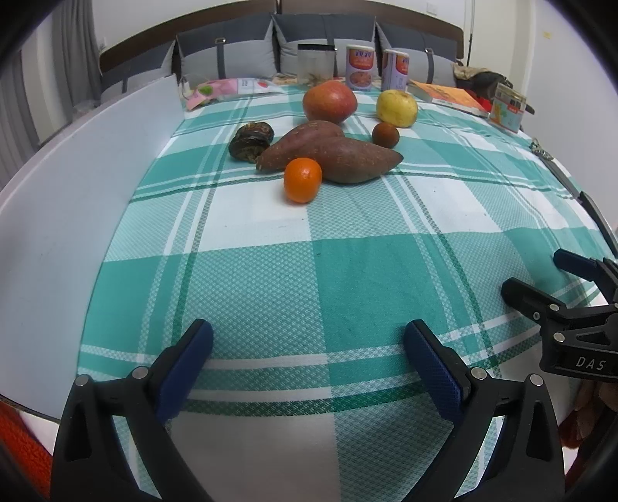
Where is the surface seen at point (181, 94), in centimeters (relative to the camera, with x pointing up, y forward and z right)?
(79.9, 86.7, -61.9)

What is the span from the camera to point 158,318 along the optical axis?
0.379 ft

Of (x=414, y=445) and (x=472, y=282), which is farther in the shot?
(x=472, y=282)

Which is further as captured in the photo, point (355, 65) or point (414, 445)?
point (355, 65)

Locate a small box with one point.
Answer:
(508, 108)

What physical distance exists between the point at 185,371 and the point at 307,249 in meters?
0.097

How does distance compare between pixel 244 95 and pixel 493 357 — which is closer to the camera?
pixel 493 357

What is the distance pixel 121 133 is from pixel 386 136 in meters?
0.284

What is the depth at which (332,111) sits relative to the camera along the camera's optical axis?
0.233m

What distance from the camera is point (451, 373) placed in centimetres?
6.5

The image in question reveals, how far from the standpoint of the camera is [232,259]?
0.143m

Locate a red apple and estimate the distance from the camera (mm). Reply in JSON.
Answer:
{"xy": [329, 101], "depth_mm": 227}

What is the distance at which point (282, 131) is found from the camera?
271 millimetres

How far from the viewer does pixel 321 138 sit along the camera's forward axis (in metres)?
0.191

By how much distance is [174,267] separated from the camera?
0.140 metres

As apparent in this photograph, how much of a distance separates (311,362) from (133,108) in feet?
0.994

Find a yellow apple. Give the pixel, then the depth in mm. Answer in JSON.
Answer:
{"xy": [397, 108], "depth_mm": 266}

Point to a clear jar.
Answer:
(315,62)

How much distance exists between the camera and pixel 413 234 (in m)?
0.152

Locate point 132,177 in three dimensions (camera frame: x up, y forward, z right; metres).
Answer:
(0.084, 0.197, -0.186)

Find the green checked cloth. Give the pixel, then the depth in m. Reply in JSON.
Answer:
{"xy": [348, 270], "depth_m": 0.135}

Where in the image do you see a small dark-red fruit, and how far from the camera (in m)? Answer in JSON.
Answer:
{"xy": [385, 134], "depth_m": 0.228}

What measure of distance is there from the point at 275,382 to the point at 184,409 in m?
0.048
